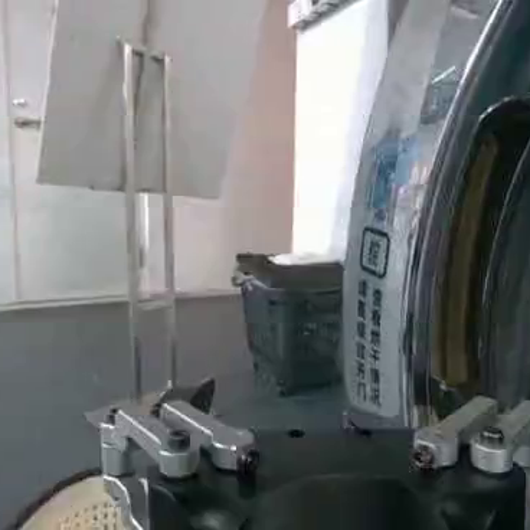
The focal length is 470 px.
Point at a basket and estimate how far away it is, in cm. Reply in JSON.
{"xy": [291, 293], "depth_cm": 151.6}
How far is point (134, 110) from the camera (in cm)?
126.9
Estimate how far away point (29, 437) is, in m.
1.193
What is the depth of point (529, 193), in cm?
20.0
